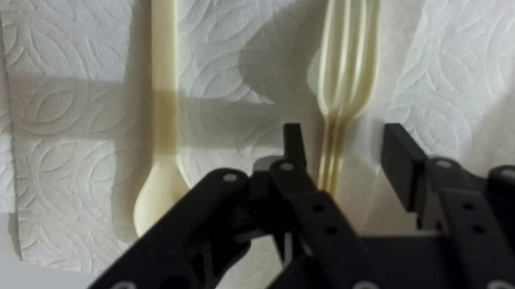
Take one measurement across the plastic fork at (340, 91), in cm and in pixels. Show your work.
Physical size ≈ 2.3 cm
Edge pixels: (317, 90), (371, 94)
Size in the image = √((371 − 317)² + (94 − 90)²) = 54 px
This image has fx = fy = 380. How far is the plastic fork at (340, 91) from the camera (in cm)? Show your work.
Distance = focal length × physical size ÷ size in the image = 380 × 2.3 ÷ 54 = 16.2 cm
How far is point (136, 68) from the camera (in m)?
0.174
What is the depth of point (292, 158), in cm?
13.2
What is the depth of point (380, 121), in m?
0.173
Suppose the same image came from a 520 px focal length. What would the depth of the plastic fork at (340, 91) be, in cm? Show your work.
Distance = focal length × physical size ÷ size in the image = 520 × 2.3 ÷ 54 = 22.1 cm
